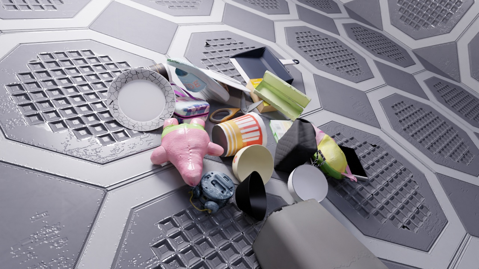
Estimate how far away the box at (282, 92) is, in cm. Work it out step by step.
Edges: (260, 82), (303, 110)
Real span ≈ 18.0 cm
Span in the image = √((303 - 260)² + (110 - 82)²) = 51 px
Focal length ≈ 340 px
Distance from the camera = focal length × real span / span in the image = 340 × 18.0 / 51 = 120.0 cm
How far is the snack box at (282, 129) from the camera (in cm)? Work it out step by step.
Edges: (269, 122), (293, 122)
Real span ≈ 8.0 cm
Span in the image = 293 - 269 = 24 px
Distance from the camera = focal length × real span / span in the image = 340 × 8.0 / 24 = 113.3 cm
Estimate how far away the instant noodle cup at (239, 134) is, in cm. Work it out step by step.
Edges: (212, 142), (265, 127)
Real span ≈ 16.0 cm
Span in the image = √((265 - 212)² + (142 - 127)²) = 55 px
Distance from the camera = focal length × real span / span in the image = 340 × 16.0 / 55 = 98.9 cm
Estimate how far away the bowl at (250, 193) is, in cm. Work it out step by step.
Edges: (253, 171), (259, 221)
Real span ≈ 12.6 cm
Span in the image = √((259 - 253)² + (221 - 171)²) = 50 px
Distance from the camera = focal length × real span / span in the image = 340 × 12.6 / 50 = 85.7 cm
